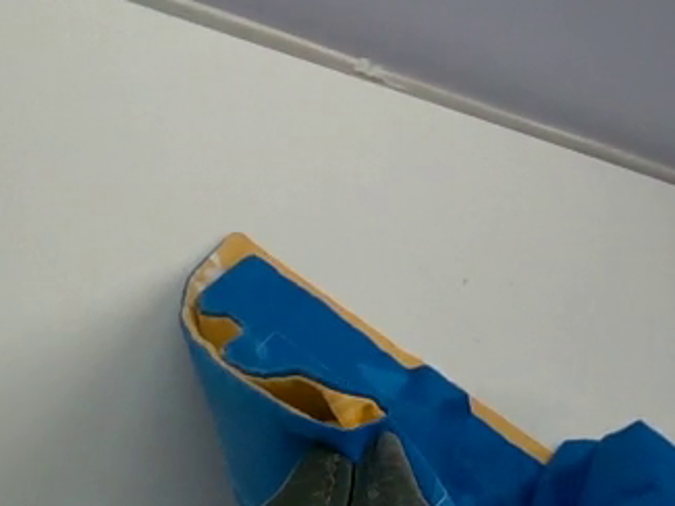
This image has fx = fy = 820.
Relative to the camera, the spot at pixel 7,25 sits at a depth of 55 centimetres.
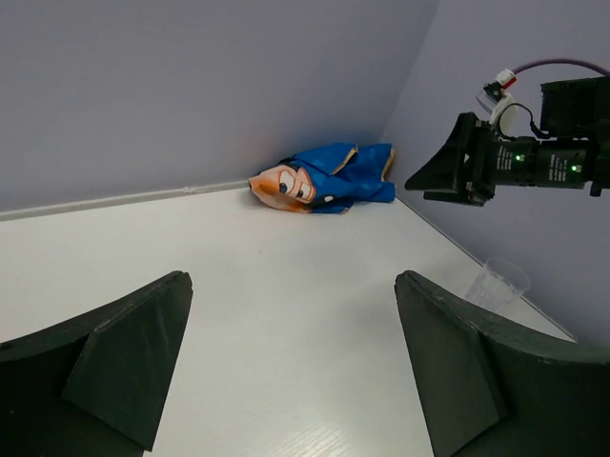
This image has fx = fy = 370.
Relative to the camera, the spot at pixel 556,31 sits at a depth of 68 centimetres.
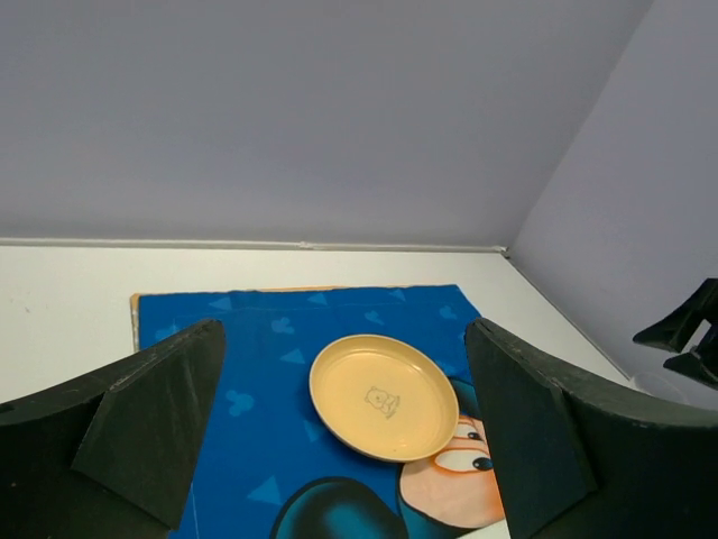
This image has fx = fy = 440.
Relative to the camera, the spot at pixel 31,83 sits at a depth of 53 centimetres.
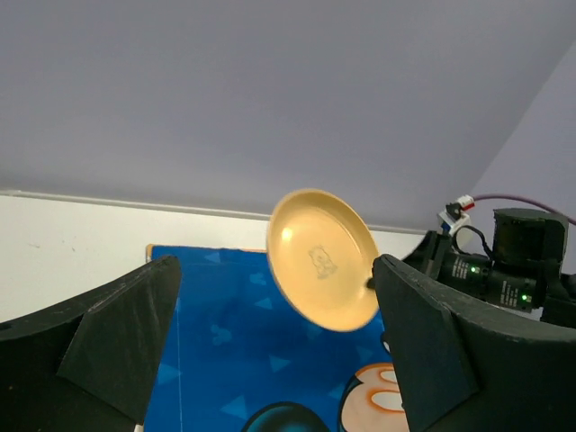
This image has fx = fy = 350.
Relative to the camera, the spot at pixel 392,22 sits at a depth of 67 centimetres.
